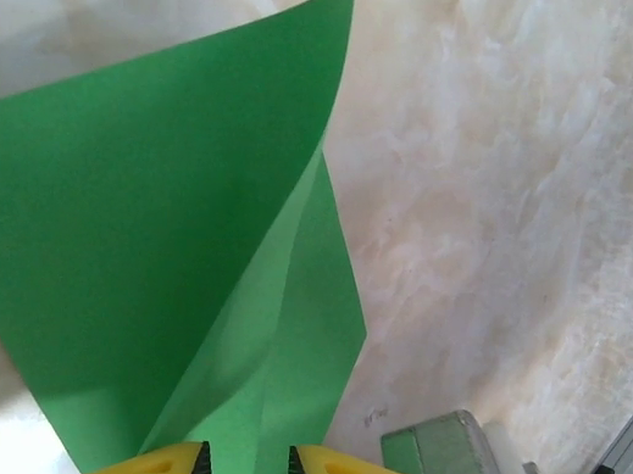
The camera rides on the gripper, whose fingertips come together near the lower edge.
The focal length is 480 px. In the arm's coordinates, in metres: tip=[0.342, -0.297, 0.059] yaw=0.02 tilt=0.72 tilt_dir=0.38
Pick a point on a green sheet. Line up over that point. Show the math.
Green sheet: pixel (131, 213)
Where the gripper would land: (184, 420)
Offset right in the image: about -0.004 m
Offset up in the image: about 0.048 m
Image right, in the arm's axes = (cos(yaw), sin(yaw)) = (cos(0.02), sin(0.02)) = (1.000, 0.020)
Image up, in the arm's axes = (-sin(yaw), cos(yaw)) = (-0.020, 1.000)
Move = offset right * image right + offset up * image up = -0.004 * (1.000, 0.020) + 0.048 * (-0.020, 1.000) = (-0.005, 0.048) m
Target = tip + move = (0.342, -0.297) + (-0.005, 0.048) = (0.337, -0.249) m
Length of the move = sqrt((-0.005)^2 + 0.048^2) = 0.048 m
Lined up to begin with (within 0.02 m)? 0.048 >= 0.02, so no
